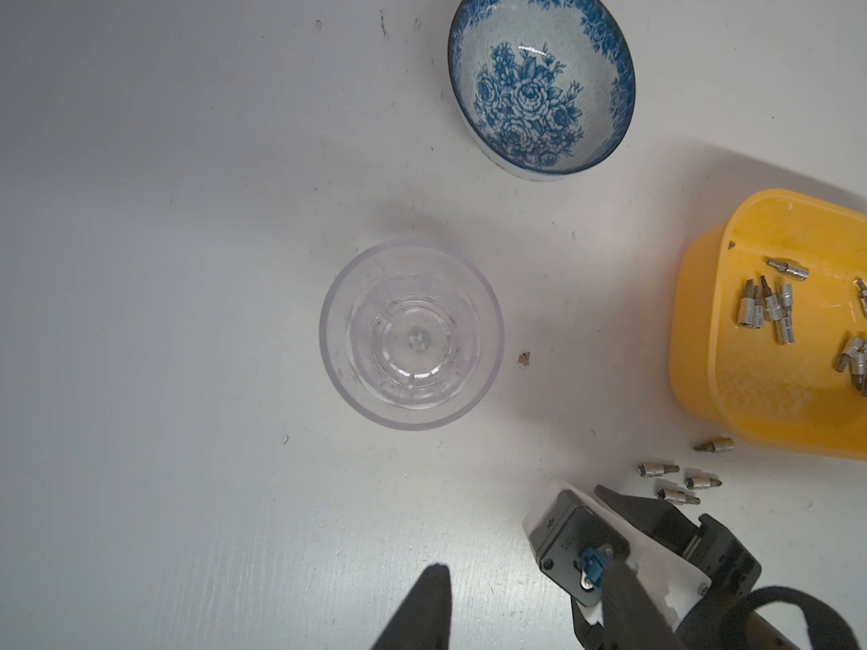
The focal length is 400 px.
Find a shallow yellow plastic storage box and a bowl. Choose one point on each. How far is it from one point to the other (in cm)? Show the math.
Shallow yellow plastic storage box: at (769, 389), depth ≈ 34.7 cm
Bowl: at (542, 78), depth ≈ 28.2 cm
Difference across the image ≈ 29.4 cm
Depth difference = 34.7 - 28.2 = 6.5 cm
Total distance = √(difference across the image² + depth difference²) = √(29.4² + 6.5²) = 30.1 cm
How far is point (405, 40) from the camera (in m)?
0.28
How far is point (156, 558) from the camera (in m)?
0.23
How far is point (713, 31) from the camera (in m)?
0.35
